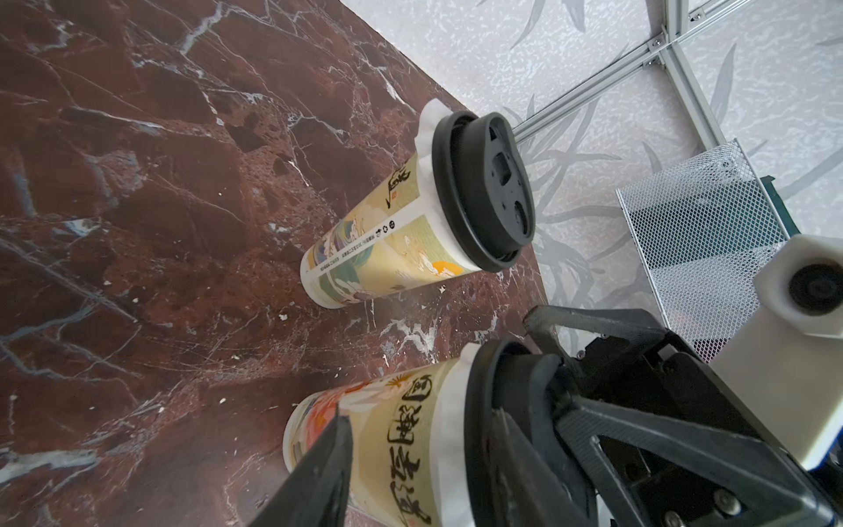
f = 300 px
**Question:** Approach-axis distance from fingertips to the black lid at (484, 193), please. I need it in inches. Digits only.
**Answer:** 3.0

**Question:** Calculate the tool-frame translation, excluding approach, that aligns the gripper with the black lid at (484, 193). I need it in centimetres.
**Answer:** 3.1 to the right, then 5.2 up

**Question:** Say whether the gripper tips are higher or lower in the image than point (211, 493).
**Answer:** higher

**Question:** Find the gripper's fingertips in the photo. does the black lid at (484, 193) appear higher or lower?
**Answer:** higher

